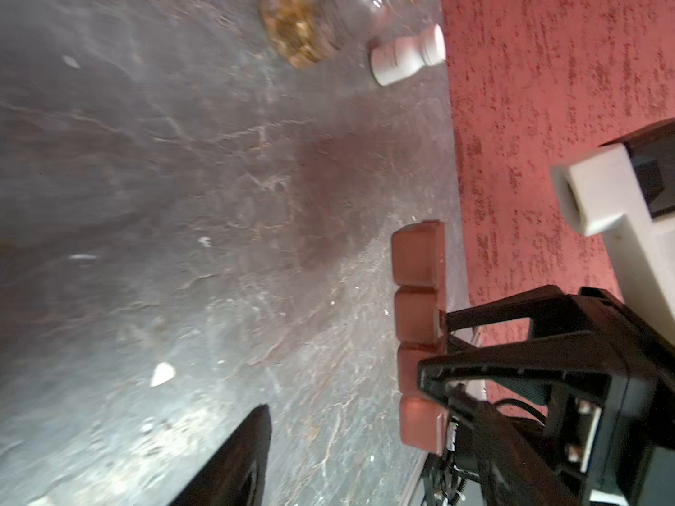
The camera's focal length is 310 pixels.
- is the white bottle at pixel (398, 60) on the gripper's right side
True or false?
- true
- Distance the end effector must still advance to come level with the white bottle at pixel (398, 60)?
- approximately 11.9 inches
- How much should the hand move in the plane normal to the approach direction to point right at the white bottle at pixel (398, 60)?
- 1.2 inches to the right and 4.3 inches up
